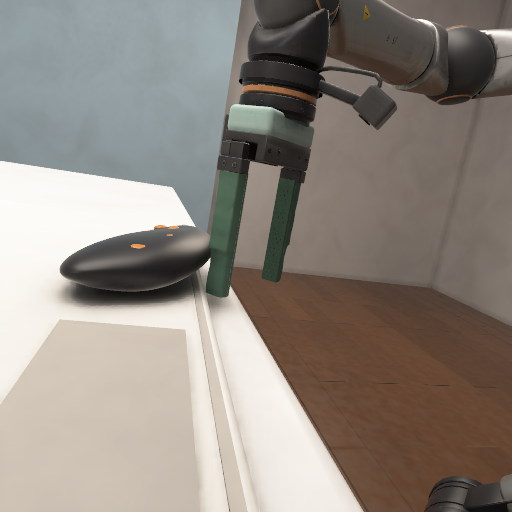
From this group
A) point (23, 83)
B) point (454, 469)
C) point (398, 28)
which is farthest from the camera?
point (23, 83)

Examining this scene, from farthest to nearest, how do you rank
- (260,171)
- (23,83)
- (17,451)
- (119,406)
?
1. (260,171)
2. (23,83)
3. (119,406)
4. (17,451)

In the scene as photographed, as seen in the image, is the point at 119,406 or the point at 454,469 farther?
the point at 454,469

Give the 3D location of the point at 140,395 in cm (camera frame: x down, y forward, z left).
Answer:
(5.5, 16.3, 4.5)

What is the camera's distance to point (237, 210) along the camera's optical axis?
31.6cm

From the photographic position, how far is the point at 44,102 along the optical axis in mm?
2901

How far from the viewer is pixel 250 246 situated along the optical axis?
3725 millimetres

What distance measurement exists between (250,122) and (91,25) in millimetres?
3159

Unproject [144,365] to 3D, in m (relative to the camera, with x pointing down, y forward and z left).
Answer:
(0.049, 0.186, 0.050)

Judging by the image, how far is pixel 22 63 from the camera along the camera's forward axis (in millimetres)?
2818

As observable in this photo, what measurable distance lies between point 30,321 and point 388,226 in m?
4.046

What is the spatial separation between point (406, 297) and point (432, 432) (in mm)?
2220

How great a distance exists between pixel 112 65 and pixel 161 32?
42.3 centimetres

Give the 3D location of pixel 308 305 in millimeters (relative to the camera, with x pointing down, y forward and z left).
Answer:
(351, 2944, -372)

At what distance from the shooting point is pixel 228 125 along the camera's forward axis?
32.3 cm

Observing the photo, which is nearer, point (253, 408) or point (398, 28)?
point (253, 408)

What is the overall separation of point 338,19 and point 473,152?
4183 millimetres

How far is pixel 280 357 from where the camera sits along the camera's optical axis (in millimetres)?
2017

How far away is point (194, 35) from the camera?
9.925ft

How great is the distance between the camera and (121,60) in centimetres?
295.3

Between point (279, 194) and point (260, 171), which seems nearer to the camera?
point (279, 194)

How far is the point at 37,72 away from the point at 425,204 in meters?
3.450

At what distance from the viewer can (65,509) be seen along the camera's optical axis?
0.107 m
